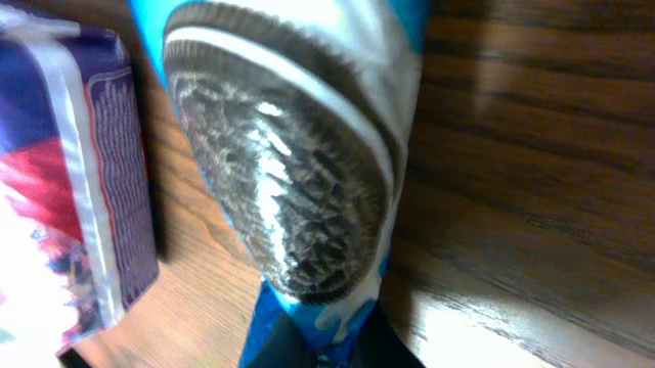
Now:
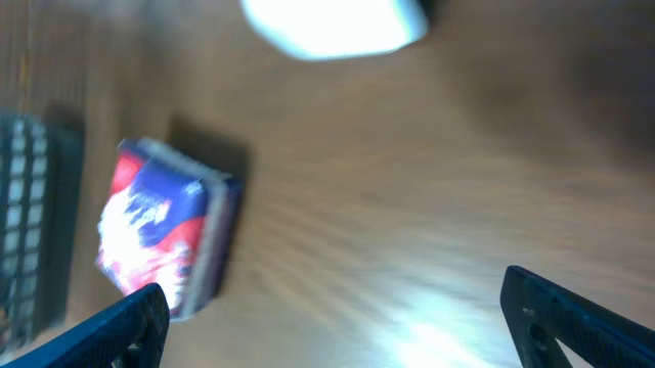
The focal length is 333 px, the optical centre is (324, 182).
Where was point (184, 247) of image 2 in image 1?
[27, 222]
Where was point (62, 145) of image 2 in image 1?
out of view
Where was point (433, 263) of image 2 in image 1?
out of view
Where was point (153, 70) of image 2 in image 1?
out of view
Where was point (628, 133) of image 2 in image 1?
out of view
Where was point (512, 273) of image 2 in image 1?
on the gripper
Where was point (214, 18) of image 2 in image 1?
out of view
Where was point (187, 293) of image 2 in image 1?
[92, 292]
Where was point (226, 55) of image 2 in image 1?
out of view
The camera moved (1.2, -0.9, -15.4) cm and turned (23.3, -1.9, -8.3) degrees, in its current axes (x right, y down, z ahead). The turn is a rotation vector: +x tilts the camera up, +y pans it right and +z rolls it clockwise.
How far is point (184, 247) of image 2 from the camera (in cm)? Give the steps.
Match in image 1: (27, 222)
Lens distortion: small
Corrected for the turn = (27, 222) rotated by (-23.3, 1.9, 8.3) degrees = (1, 321)
Shift in x = 1 − 184 = -183 px
Pixels from centre = 1 − 324 = -323 px
Depth = (focal length × move right − pixels from centre × move ahead) / shift = (333 × 1.2 − (-323) × (-15.4)) / (-183) = (399.6 − 4974.2) / (-183) = -4574.6 / (-183) = 25.0 cm
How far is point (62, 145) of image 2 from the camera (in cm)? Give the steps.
Match in image 1: out of view, so can't triangulate
Estimated depth ≈ 47.4 cm
